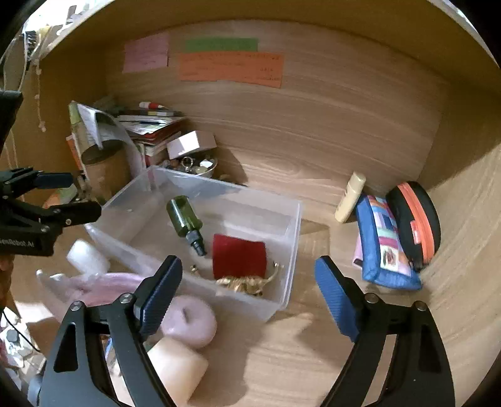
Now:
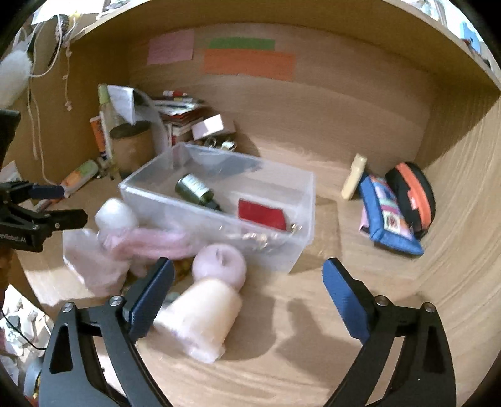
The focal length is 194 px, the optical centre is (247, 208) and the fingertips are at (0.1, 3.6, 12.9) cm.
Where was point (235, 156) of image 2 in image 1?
[210, 181]
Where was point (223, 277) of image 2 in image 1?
[188, 337]
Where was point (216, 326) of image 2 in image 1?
[179, 390]
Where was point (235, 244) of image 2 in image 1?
[205, 294]
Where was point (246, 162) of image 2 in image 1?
[224, 188]
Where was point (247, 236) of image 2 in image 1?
[220, 282]
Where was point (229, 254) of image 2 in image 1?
[197, 309]
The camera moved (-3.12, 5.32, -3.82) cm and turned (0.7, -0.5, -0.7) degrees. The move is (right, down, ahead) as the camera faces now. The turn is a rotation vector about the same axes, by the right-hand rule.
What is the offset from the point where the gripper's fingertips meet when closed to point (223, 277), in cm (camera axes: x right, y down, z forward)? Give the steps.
Same point in image 1: (188, 337)
Lens distortion: too large to triangulate
Depth by eye ≈ 18.8 cm
Right of the camera ≈ -2.4 cm
Down from the camera ≈ 7.1 cm
From the fingertips = (right, down, depth) - fingertips = (-2.4, 7.1, 18.8) - (0.1, 3.6, 12.9) = (-2.5, 3.5, 5.9) cm
Is that point where the fingertips would close? no
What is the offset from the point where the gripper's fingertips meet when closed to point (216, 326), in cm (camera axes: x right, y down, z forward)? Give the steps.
Same point in image 1: (179, 390)
Lens distortion: too large to triangulate
Depth by eye ≈ 13.2 cm
Right of the camera ≈ -2.4 cm
Down from the camera ≈ 9.4 cm
From the fingertips = (right, down, depth) - fingertips = (-2.4, 9.4, 13.2) - (0.1, 3.6, 12.9) = (-2.5, 5.8, 0.3) cm
Is that point where the fingertips would close? no
